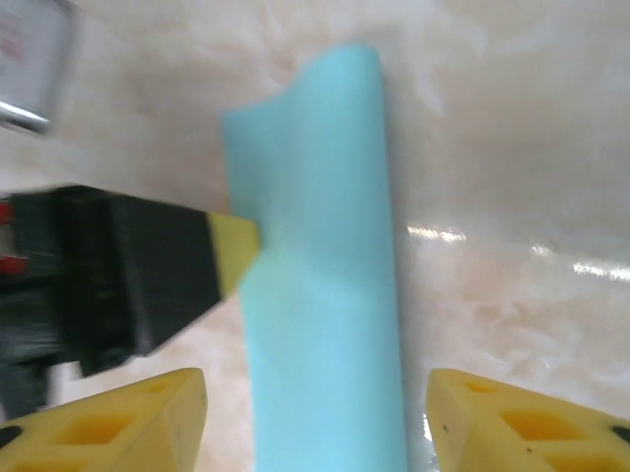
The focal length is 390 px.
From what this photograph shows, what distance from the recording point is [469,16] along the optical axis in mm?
144

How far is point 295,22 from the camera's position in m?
0.170

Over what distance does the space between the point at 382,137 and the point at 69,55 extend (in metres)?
0.108

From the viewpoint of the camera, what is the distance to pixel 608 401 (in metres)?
0.135

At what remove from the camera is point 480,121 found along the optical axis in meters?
0.145

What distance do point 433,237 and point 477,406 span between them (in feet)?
0.299

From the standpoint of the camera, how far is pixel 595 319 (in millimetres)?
135

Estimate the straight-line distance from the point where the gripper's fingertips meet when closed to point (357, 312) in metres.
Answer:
0.064

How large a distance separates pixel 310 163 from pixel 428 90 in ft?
0.179

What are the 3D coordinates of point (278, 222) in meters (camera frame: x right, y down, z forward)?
(-0.017, -0.008, 0.179)

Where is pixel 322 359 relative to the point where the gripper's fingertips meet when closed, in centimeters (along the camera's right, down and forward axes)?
(0.2, 1.5, 7.0)

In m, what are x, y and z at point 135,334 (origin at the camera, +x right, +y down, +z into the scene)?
(-0.058, 0.031, 0.125)

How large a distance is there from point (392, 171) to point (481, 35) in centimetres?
5.9

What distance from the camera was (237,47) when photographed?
18.2 centimetres

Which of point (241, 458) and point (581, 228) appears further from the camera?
point (241, 458)

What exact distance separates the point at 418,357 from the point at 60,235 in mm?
135

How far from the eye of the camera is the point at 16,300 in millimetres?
96

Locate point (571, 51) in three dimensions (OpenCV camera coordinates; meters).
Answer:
(0.089, -0.065, 0.133)

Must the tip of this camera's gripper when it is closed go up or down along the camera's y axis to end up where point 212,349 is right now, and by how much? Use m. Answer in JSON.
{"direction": "down", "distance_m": 0.021}

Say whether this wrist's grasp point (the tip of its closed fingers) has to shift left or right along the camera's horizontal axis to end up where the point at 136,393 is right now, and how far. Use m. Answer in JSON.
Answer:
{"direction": "left", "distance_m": 0.036}

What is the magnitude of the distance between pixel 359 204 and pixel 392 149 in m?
0.027

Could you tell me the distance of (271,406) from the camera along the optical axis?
18.7 cm

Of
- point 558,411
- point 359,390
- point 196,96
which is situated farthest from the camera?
point 196,96

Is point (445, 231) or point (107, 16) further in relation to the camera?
point (107, 16)

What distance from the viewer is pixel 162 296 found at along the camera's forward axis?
0.127 m

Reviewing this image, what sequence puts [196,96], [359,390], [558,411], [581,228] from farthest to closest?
[196,96]
[359,390]
[581,228]
[558,411]
